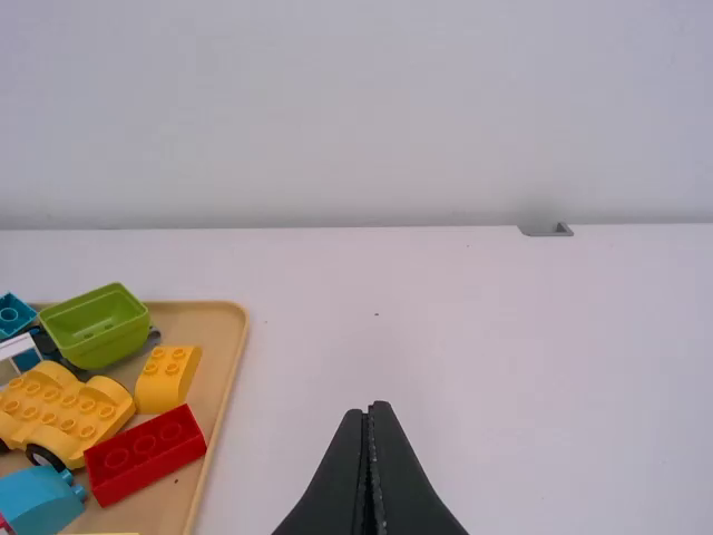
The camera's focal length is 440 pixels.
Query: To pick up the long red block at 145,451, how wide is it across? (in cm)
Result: Approximately 3.7 centimeters.
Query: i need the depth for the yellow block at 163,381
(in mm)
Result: It's roughly 318 millimeters from the lens.
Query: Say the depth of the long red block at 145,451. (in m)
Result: About 0.267 meters from the camera.
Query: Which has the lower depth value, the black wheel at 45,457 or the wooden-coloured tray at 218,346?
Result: Looks like the black wheel.
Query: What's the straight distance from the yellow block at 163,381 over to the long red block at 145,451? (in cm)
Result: Just about 6.1 centimeters.
